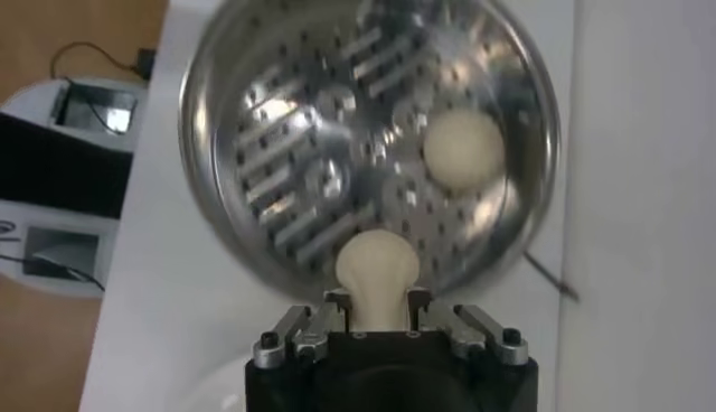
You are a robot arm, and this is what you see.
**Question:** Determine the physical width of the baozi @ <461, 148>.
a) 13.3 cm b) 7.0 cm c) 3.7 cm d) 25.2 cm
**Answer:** b) 7.0 cm

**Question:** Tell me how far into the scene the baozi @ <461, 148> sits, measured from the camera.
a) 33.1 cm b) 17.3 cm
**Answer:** a) 33.1 cm

